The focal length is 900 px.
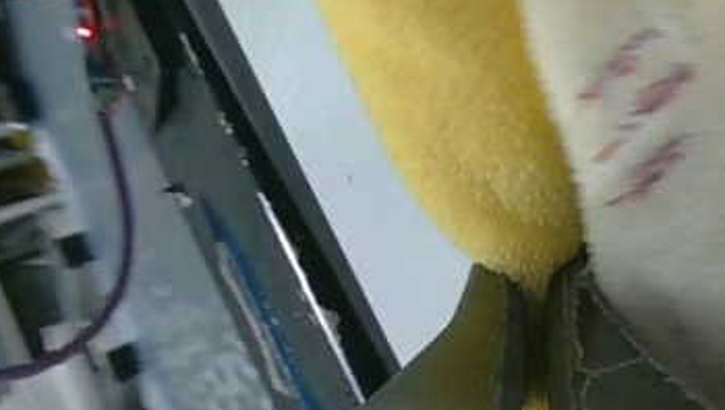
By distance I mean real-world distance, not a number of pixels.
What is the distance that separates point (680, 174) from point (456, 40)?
0.108 ft

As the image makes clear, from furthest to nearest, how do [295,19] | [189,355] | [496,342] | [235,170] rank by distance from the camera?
[189,355] → [235,170] → [295,19] → [496,342]

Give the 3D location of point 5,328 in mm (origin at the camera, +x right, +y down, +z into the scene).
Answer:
(-1191, 416, 3400)

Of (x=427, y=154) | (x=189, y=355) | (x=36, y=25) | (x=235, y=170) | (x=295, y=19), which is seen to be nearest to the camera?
(x=427, y=154)

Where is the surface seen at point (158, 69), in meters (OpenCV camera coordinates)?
(-0.077, -0.053, 0.370)

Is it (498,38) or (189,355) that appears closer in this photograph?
(498,38)

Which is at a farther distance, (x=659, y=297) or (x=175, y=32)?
(x=175, y=32)

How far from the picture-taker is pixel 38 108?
79.9 cm

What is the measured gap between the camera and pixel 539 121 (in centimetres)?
11.3

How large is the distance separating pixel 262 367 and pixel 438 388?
0.324m

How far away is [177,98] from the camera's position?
15.03 inches

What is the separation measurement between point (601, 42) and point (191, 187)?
1.042ft

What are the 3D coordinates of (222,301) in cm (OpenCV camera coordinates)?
(-6.2, 4.4, 44.1)

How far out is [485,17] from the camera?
0.110 meters

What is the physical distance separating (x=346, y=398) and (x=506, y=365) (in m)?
0.236

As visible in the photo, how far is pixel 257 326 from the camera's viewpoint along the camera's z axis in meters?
0.383

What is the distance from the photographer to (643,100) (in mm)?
100

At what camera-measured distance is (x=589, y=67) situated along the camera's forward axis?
0.103 m

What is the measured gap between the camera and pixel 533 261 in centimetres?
12.1

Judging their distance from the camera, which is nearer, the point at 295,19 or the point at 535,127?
the point at 535,127

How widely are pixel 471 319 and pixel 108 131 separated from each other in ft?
1.338

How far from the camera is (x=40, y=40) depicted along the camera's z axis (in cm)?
67.1
